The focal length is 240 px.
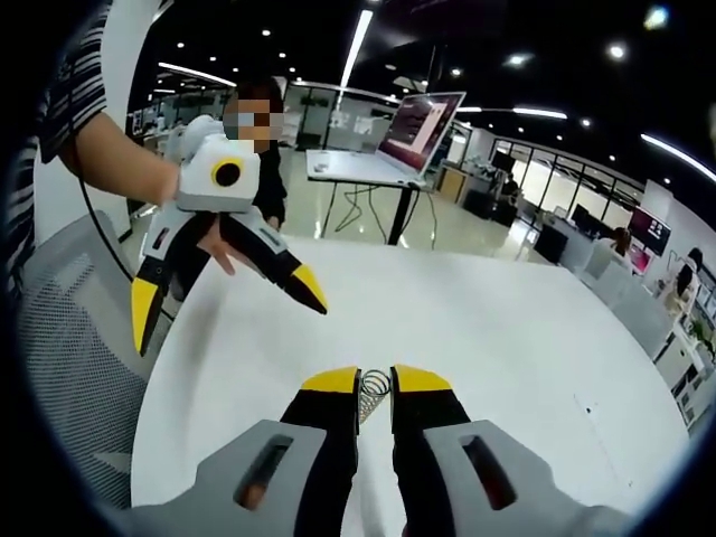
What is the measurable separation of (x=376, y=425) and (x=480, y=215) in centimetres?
534.4

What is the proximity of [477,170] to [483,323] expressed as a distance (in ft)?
17.86

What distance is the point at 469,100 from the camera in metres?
4.28

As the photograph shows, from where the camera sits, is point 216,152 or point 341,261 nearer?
point 216,152

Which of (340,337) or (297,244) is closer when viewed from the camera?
(340,337)

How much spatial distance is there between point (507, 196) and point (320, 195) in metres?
4.05

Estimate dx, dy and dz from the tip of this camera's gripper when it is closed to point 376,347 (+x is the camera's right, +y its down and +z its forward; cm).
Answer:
(0.8, 4.0, 16.1)

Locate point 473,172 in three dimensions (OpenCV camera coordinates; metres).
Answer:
(2.437, -2.142, 4.745)

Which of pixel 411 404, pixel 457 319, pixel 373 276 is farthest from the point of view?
pixel 373 276

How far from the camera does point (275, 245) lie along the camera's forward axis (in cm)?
21.4

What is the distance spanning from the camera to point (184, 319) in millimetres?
241

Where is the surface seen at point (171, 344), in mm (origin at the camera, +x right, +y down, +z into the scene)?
(-236, 94, 203)

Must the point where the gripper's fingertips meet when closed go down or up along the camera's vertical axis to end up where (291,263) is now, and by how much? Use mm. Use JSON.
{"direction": "up", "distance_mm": 65}

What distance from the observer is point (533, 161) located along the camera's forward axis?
4396 millimetres

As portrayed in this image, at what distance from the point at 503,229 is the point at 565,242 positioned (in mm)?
1493

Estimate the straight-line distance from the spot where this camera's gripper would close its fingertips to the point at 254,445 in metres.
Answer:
0.09

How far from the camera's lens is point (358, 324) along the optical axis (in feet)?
1.04

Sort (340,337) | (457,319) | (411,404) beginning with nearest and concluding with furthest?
1. (411,404)
2. (340,337)
3. (457,319)

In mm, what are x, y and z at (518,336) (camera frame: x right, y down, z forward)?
(272, 125, 351)

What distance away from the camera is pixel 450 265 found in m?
0.53

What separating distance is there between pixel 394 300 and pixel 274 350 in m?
0.20

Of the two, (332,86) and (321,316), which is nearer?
(321,316)

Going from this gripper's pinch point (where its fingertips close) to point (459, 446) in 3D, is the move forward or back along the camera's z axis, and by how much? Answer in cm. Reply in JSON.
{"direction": "back", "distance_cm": 7.8}

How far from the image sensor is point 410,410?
7.1 centimetres

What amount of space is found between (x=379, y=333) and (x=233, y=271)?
21.0 cm

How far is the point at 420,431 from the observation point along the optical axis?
0.191 feet

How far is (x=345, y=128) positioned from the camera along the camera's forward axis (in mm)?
4835
